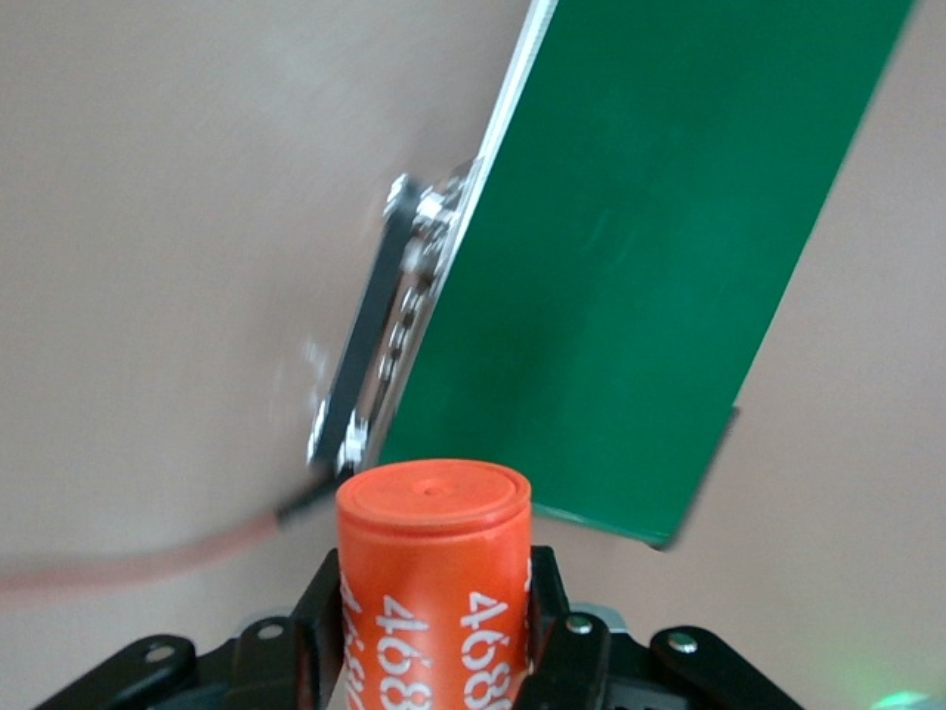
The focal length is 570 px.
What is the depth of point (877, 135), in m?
0.334
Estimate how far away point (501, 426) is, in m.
0.244
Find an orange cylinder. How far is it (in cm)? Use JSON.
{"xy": [435, 533], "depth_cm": 11.6}
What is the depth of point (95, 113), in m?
0.242
